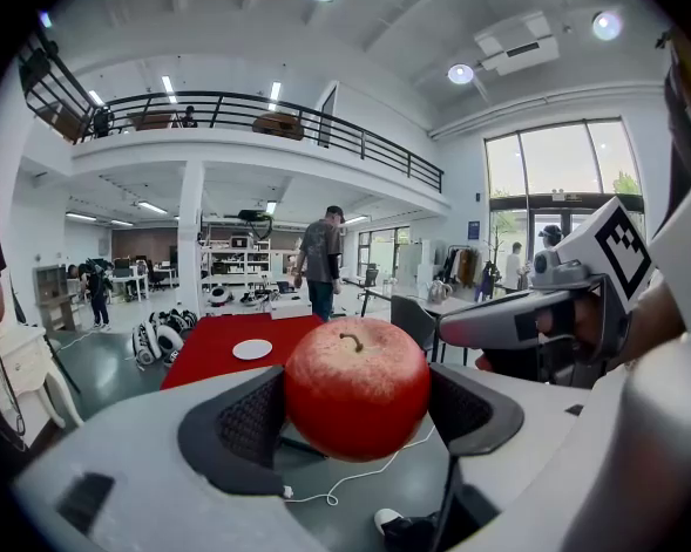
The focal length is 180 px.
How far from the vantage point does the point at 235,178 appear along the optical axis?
309.0cm

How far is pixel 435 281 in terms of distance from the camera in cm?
152.6

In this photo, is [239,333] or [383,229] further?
[383,229]

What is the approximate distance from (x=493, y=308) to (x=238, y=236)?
294.5 centimetres

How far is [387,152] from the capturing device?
11.157 ft

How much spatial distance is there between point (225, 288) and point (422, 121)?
614.7 centimetres

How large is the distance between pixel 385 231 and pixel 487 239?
346.9 cm

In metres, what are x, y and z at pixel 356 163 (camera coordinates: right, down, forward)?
(0.161, -1.945, 2.760)

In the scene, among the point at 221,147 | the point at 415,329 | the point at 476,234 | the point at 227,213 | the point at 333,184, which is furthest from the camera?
the point at 227,213

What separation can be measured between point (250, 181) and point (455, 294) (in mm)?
5334

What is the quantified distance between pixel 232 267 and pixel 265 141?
19.107ft

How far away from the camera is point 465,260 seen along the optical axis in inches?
141.63

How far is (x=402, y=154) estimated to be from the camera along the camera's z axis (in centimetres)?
361.1

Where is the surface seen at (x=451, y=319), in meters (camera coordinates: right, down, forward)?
(0.085, 0.035, 0.127)

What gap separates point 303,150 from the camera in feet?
7.619

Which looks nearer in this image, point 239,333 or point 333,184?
point 239,333

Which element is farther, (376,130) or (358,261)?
(358,261)

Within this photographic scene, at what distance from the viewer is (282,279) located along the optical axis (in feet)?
8.459

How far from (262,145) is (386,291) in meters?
2.631

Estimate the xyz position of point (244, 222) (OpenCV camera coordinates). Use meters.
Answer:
(-1.418, -0.758, 2.274)

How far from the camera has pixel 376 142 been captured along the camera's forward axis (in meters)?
3.241

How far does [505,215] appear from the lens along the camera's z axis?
319.9 centimetres

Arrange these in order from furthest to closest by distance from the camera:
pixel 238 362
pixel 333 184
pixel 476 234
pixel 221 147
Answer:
1. pixel 476 234
2. pixel 333 184
3. pixel 221 147
4. pixel 238 362
